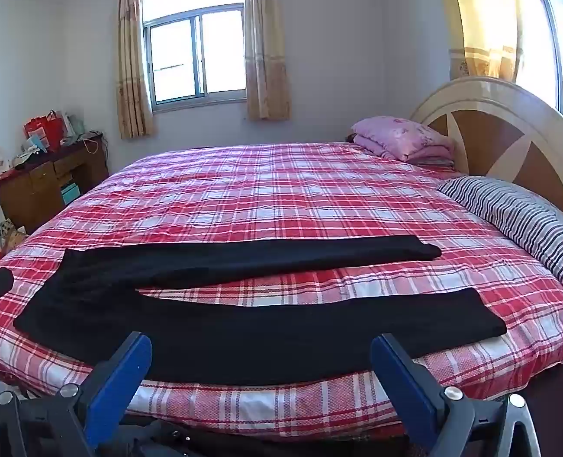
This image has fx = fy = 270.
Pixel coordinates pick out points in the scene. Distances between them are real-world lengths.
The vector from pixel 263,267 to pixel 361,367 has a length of 24.7 cm.
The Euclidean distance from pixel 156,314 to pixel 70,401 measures 36.1 cm.
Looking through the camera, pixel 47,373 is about 25.2 cm away.
